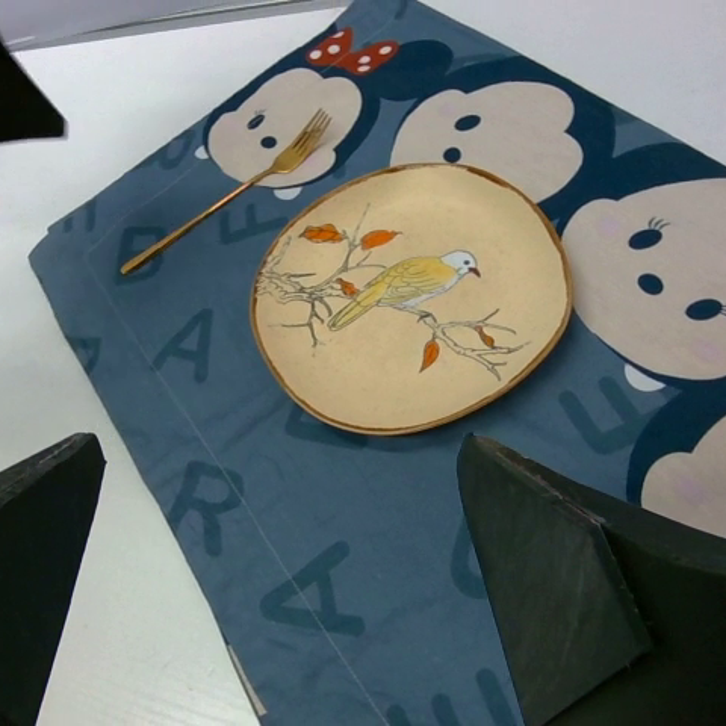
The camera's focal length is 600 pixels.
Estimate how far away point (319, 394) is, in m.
0.375
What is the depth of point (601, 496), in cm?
9.8
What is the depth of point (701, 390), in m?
0.314
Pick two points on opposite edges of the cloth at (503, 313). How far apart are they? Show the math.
True span: about 41.2 cm
Edge pixels: (182, 546), (714, 161)
Apparent span = sqrt((714 - 182)^2 + (546 - 161)^2) = 657 px
